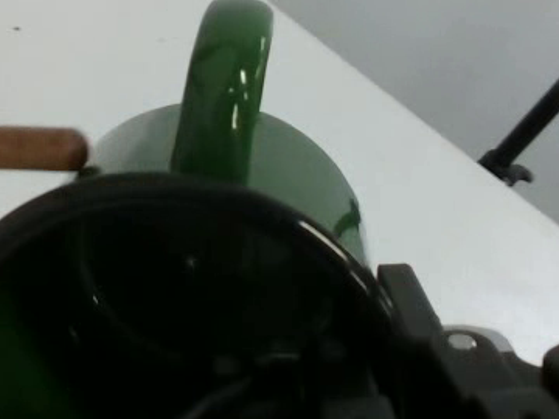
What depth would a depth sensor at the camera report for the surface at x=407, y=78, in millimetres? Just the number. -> 1006
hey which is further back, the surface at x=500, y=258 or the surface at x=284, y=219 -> surface at x=500, y=258
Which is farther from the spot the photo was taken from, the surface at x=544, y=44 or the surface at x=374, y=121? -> surface at x=544, y=44
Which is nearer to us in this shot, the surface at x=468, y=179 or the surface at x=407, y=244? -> surface at x=407, y=244
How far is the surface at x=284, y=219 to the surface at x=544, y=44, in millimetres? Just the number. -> 855
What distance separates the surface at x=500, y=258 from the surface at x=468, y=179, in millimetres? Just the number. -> 69
